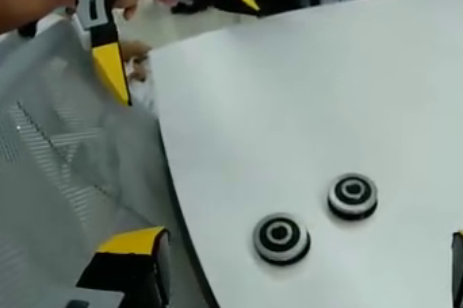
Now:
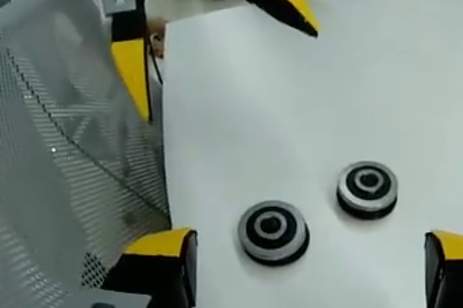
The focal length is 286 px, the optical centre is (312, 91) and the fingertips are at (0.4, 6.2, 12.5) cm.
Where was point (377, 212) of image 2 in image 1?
[362, 214]
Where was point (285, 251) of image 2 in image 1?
[292, 252]
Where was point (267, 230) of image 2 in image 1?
[277, 237]
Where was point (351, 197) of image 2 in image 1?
[340, 204]
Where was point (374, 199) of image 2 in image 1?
[358, 203]
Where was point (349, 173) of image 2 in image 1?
[337, 184]
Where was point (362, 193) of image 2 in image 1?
[348, 200]
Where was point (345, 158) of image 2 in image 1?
[331, 170]
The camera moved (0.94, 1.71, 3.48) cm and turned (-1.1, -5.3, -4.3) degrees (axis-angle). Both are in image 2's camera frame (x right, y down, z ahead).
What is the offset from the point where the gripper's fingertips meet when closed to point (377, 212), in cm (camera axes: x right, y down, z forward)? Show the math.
Match in image 1: (362, 214)
Lens distortion: too large to triangulate
Depth by eye ≈ 17.5 cm
Right of the camera ≈ 4.3 cm
Down from the camera ≈ 8.0 cm
From the fingertips = (right, down, depth) - fingertips = (4.3, 8.0, 17.5) - (0.4, 6.2, 12.5) = (3.9, 1.8, 5.0) cm
Between the fingers? no
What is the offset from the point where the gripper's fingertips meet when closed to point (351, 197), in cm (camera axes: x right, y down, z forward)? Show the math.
Match in image 1: (340, 204)
Lens distortion: small
Without the rotation = (340, 204) rotated by (1.1, 5.3, 4.3) degrees = (358, 202)
Parallax in x = 358 - 351 = 7 px, too small to triangulate
Depth by eye ≈ 17.8 cm
Right of the camera ≈ 2.6 cm
Down from the camera ≈ 7.0 cm
From the fingertips = (right, down, depth) - fingertips = (2.6, 7.0, 17.8) - (0.4, 6.2, 12.5) = (2.2, 0.8, 5.3) cm
Between the fingers? no
